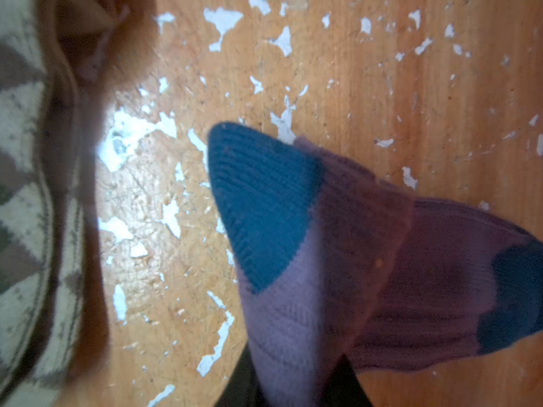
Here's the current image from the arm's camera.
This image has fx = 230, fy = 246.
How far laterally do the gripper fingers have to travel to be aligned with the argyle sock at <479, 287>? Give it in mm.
Right: 93 mm.
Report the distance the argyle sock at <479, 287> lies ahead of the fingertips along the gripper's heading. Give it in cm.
Approximately 2 cm.
